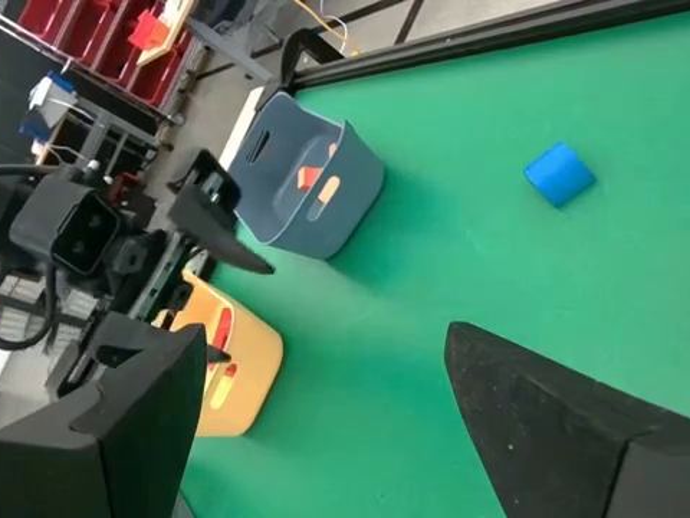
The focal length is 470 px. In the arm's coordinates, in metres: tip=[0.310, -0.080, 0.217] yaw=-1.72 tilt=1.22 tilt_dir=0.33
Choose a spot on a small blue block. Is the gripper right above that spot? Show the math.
Small blue block: at (559, 174)
Where the gripper would land: (669, 469)
Error right in the picture ≈ 0.018 m (measured parallel to the ground, though from here the point appears left of the landing spot)
Error up in the picture ≈ 0.175 m
Picture right, in the arm's axes = (cos(yaw), sin(yaw)) = (cos(-1.72), sin(-1.72)) = (-0.149, -0.989)
Picture up, in the arm's axes = (-sin(yaw), cos(yaw)) = (0.989, -0.149)
Move = error right × picture right + error up × picture up = 0.018 × (-0.149, -0.989) + 0.175 × (0.989, -0.149) = (0.170, -0.044) m
Goal = tip + move = (0.310, -0.080) + (0.170, -0.044) = (0.480, -0.124) m
Length of the move = √(0.170² + (-0.044)²) = 0.176 m
Lined up (within 0.02 m)? 0.176 ≥ 0.02, so no
